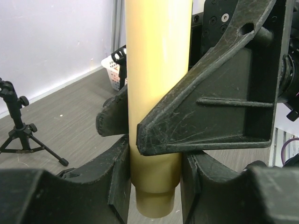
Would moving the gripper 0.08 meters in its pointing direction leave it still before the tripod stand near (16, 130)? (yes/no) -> yes
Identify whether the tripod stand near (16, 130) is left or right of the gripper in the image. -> left
